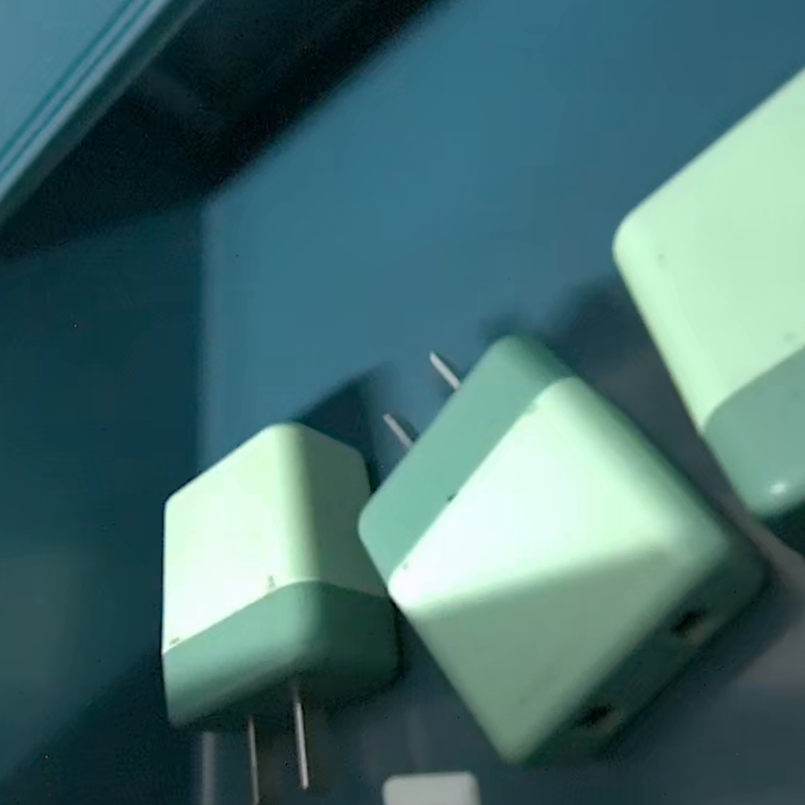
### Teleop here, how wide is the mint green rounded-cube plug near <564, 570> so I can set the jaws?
48 mm.

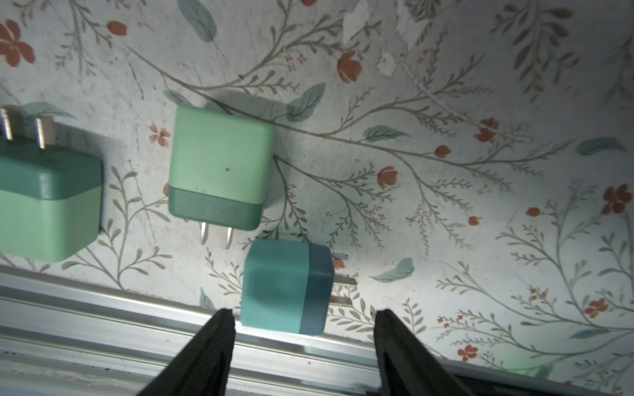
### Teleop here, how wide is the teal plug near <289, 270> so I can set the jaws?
44 mm.

